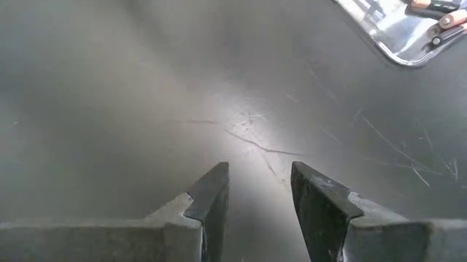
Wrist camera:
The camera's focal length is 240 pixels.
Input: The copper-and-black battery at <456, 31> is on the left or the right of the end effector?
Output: Right
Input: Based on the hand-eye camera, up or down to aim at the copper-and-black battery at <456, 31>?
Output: Up
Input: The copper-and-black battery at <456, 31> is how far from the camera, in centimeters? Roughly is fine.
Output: About 25cm
